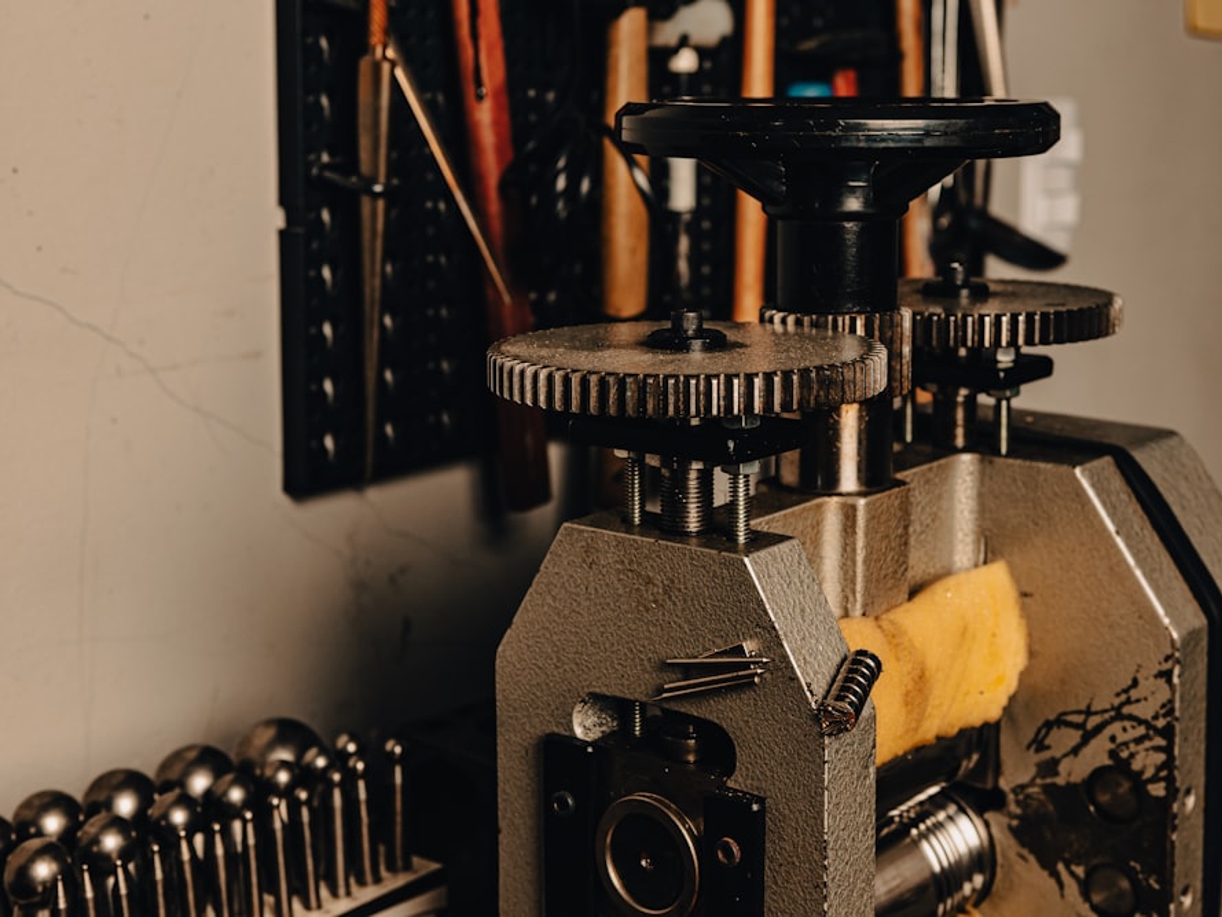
Q1. how far away is the large gear at pixel (x=685, y=374) from the camera in this shot
Measure in cm. Tell me briefly.
A1. 56.2 centimetres.

Q2. The spot at (x=483, y=61): more than 100 centimetres from the lens or not?
A2. no

Q3. How far is the yellow sponge from where the picture was taken (cm)? Answer in a sentence.
A3. It's 66.5 centimetres away.

Q4. Compute the depth of the cylindrical metal part at pixel (x=837, y=266) in camera coordinates. Measure in cm. Answer in a sentence.
A4. The camera is 64.3 centimetres from the cylindrical metal part at pixel (x=837, y=266).

Q5. In this picture, how far from the camera is the spot at (x=1008, y=128) (cm)? Tell me briefly.
A5. 61.8 centimetres.

Q6. How much distance separates the camera from the spot at (x=110, y=55) (cm)? Tell me briefly.
A6. Maybe 65.9 centimetres.

